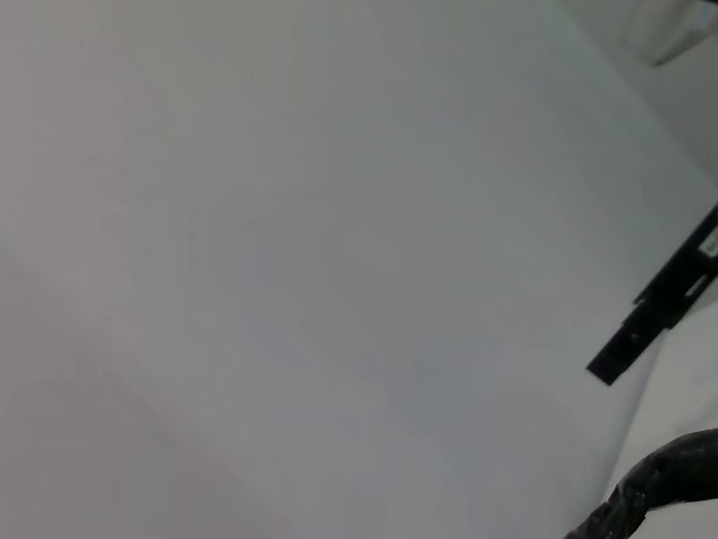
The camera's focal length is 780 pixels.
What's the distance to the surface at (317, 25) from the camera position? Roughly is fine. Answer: Approximately 58cm.
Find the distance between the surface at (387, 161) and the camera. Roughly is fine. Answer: Depth: 57cm.
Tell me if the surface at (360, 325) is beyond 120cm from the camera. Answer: Nope.
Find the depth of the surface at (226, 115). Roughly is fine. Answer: Roughly 50cm from the viewpoint.
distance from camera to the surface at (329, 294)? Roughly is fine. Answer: 49cm.
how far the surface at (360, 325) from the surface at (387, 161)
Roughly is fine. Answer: Straight line: 14cm.
